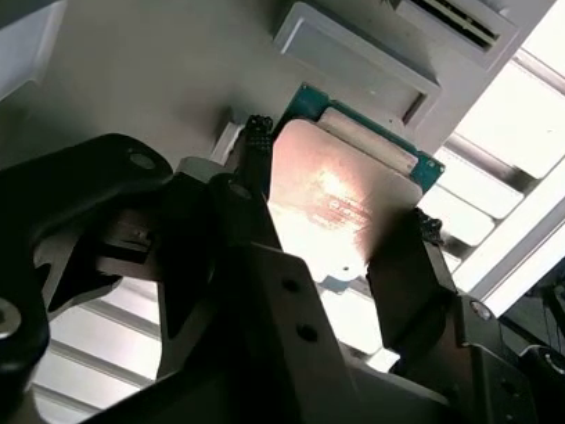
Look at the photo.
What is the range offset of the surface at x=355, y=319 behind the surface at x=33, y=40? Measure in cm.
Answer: about 8.2 centimetres
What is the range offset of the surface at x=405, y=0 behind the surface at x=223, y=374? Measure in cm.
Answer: about 8.3 centimetres
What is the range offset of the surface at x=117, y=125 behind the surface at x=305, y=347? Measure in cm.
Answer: about 13.8 centimetres
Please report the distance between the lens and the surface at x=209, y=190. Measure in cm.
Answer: about 11.2 centimetres
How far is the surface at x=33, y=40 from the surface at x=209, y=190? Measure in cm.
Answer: about 11.4 centimetres
